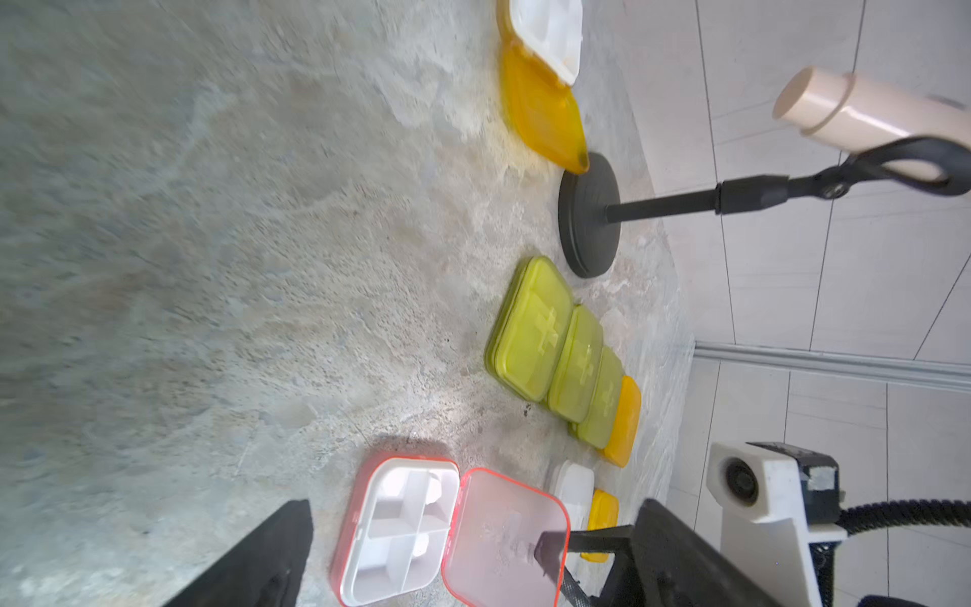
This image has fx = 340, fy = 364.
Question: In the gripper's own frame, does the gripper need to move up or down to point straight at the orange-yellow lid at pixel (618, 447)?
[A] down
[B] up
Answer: [A] down

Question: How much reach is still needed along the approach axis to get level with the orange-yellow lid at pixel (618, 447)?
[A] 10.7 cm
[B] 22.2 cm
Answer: [B] 22.2 cm

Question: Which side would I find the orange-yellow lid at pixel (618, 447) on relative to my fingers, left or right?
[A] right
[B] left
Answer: [A] right

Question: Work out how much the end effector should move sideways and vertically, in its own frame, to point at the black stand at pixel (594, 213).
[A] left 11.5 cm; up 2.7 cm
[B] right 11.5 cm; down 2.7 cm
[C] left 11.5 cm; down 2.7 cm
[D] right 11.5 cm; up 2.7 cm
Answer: [D] right 11.5 cm; up 2.7 cm

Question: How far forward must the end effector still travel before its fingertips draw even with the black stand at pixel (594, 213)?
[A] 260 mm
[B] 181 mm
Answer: [A] 260 mm

